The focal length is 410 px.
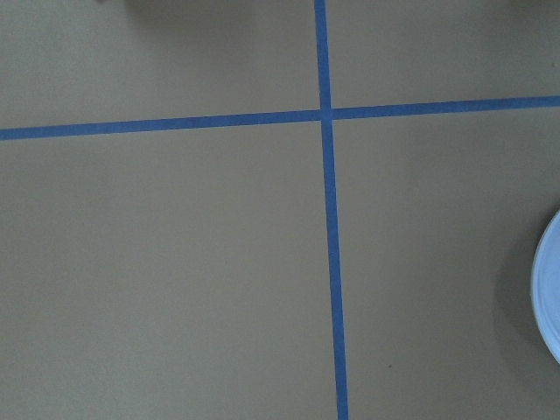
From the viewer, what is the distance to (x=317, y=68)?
370mm

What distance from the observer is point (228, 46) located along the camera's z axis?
0.370 metres

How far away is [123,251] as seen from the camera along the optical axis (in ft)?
1.235

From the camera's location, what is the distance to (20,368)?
0.381 m

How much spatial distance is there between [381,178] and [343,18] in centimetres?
14.9

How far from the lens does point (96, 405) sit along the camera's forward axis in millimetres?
381

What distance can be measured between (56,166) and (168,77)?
13.2 centimetres

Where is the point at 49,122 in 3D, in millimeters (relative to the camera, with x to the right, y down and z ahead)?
(-212, -82, 373)

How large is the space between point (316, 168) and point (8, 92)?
0.961ft

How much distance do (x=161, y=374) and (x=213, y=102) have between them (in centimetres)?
25.7

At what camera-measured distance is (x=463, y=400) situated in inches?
14.83

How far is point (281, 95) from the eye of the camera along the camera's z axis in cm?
37.1

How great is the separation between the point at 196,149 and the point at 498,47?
290mm

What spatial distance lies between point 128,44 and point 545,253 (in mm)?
422

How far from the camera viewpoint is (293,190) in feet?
1.223

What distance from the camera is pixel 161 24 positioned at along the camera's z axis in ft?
1.215

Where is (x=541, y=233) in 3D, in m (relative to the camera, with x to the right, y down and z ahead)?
(0.239, 0.020, 0.371)

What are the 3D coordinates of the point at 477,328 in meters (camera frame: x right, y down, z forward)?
(0.182, 0.108, 0.374)
